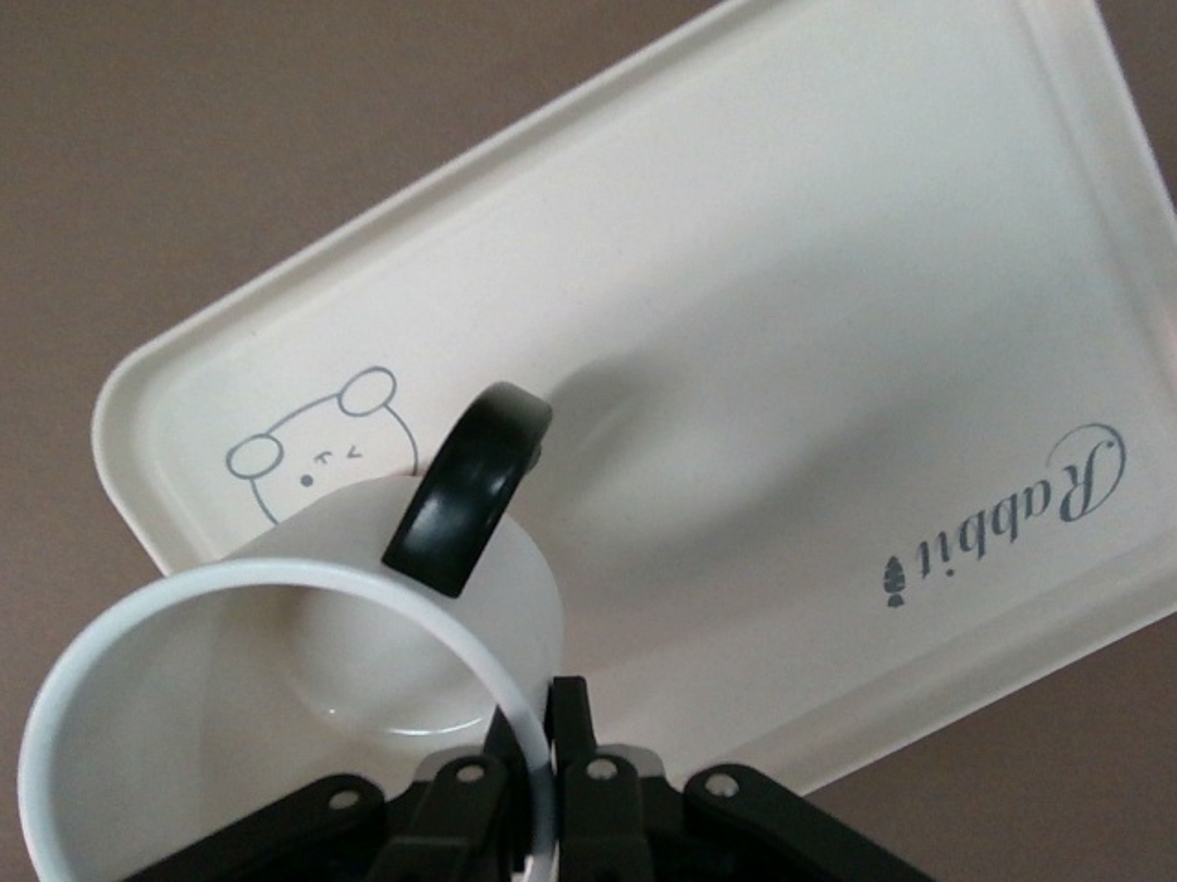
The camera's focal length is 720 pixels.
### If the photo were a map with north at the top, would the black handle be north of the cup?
yes

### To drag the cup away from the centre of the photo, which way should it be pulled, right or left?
left

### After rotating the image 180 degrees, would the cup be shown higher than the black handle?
yes

